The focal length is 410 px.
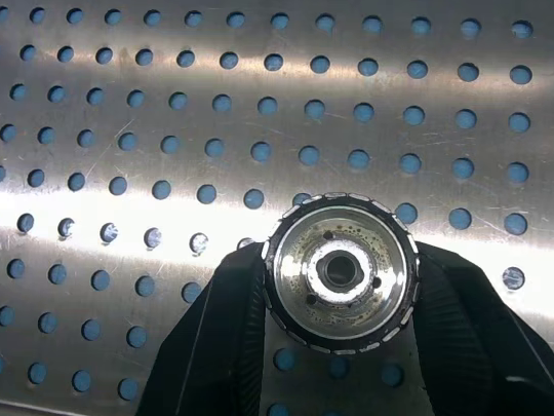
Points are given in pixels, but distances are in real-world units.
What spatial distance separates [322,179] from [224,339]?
0.283 feet

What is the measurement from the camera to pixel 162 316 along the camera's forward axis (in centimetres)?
13.8

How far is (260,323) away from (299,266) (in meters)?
0.018

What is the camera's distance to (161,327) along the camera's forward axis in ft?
0.451

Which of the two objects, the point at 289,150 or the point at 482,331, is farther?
the point at 289,150

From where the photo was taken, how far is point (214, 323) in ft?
0.223

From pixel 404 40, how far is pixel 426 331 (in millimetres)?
110

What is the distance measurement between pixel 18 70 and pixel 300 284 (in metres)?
0.155

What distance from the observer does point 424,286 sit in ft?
0.282

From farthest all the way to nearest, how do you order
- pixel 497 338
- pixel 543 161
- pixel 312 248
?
pixel 543 161 > pixel 312 248 > pixel 497 338

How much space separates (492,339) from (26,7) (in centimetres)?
21.1

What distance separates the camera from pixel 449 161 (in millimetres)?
137

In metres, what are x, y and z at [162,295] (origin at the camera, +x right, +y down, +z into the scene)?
(-0.039, 0.030, 0.139)

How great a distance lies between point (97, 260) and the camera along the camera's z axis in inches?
5.71

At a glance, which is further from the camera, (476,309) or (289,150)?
(289,150)

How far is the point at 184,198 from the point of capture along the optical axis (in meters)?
0.146

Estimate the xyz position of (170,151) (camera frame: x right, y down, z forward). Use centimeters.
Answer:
(-3.9, -2.1, 15.1)

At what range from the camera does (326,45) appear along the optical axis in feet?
0.498

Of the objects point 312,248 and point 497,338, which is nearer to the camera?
point 497,338

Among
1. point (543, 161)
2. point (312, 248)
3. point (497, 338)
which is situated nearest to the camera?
point (497, 338)

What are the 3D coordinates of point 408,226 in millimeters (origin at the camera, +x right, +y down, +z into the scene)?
(44, 6, 134)

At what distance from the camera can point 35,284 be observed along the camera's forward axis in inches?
5.75

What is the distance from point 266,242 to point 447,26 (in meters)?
0.113
